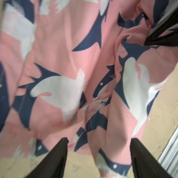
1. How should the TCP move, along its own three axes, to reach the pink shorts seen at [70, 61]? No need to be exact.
4 centimetres left, 6 centimetres up, 6 centimetres forward
